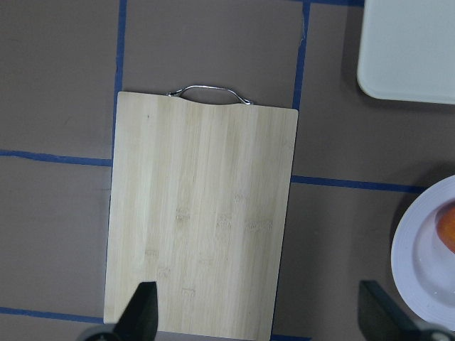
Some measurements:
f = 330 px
[request] Check whether the bamboo cutting board at (x=201, y=173) sits less than 19 cm away from the jaw tips.
[reply] Nope
[request] Check whether the round plate at (x=422, y=261) sits less than 81 cm away from the jaw tips.
[reply] Yep
